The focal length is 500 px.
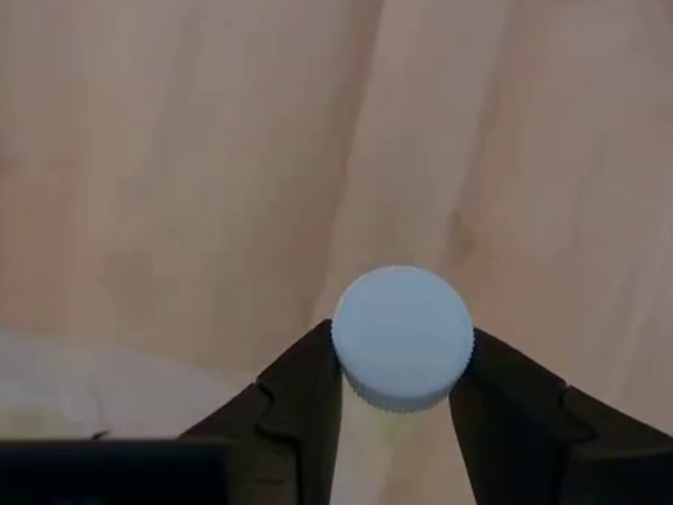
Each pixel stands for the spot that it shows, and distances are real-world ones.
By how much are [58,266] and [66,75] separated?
0.071 metres

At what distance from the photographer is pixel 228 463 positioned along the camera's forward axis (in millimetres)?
36

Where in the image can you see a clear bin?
[31, 386]

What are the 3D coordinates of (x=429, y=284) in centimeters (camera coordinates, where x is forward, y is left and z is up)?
(9.0, -1.7, -0.6)

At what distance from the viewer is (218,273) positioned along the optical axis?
7.72 inches

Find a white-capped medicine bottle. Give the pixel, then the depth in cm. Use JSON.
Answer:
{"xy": [400, 336], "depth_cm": 8.6}

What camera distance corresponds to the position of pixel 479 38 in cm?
18.9

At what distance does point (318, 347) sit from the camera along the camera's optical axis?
3.52 inches

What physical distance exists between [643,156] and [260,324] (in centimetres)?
17.2

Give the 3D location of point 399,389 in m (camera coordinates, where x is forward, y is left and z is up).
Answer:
(0.083, -0.011, -0.023)

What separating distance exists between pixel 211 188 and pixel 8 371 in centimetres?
10.8

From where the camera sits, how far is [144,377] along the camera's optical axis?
7.88 inches

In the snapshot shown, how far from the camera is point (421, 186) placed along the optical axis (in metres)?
0.196

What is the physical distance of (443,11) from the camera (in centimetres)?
18.6

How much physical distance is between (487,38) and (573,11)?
0.117 feet

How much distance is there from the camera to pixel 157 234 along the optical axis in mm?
193
